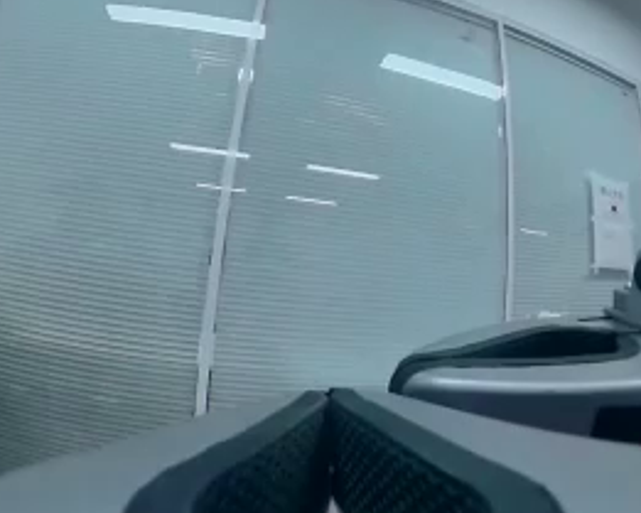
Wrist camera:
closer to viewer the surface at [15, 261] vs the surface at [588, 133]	the surface at [15, 261]
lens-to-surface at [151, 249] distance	1.091 m
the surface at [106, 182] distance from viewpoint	1.062 m
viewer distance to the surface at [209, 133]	1.137 m
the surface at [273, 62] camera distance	1.190 m
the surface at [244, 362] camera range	1.145 m
